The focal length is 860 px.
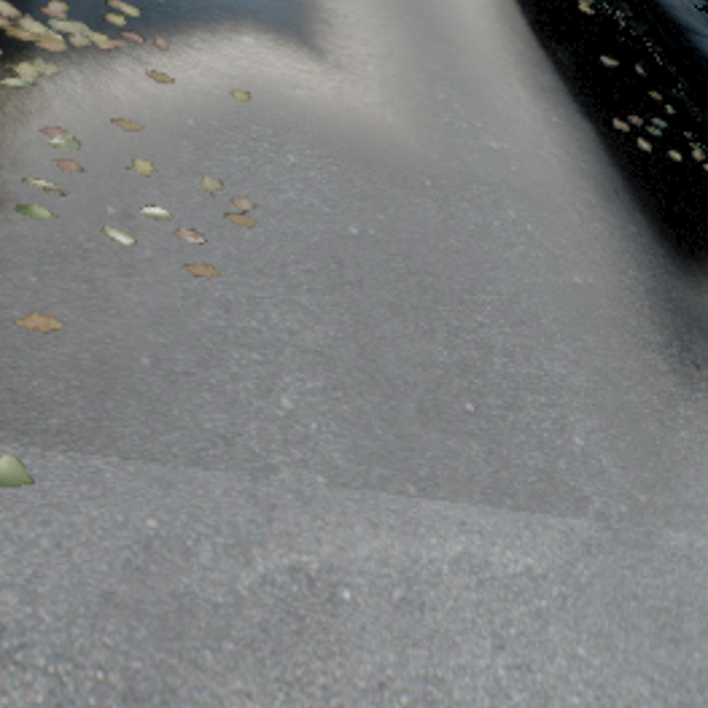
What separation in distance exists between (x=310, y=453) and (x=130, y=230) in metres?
1.47

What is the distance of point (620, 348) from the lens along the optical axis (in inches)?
220

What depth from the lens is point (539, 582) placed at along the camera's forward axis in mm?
4106

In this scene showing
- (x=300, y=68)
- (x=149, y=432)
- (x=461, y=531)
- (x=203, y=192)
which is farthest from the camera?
(x=300, y=68)

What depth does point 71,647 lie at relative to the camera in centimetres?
307

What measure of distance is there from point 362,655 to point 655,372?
2.97m

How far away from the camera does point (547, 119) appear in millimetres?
7462

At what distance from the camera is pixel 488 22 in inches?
333

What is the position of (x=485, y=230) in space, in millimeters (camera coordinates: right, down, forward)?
(904, -870, 5812)

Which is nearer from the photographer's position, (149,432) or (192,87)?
(149,432)

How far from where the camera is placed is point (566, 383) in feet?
16.8

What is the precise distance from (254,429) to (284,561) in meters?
0.60

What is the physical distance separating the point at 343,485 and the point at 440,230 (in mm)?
2206

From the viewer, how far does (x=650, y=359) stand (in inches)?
223

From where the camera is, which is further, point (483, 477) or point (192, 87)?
point (192, 87)

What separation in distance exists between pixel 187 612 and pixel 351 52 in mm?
4792

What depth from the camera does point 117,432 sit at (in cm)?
362

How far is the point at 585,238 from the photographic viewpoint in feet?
20.8

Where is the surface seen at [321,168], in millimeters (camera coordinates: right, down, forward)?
(-203, -1219, 5444)

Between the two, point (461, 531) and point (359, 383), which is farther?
point (359, 383)

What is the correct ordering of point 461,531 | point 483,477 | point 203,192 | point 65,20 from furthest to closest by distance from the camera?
point 65,20, point 203,192, point 483,477, point 461,531

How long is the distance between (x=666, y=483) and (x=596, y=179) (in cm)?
306

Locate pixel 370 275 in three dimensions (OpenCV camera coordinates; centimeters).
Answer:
(10, -48, 496)
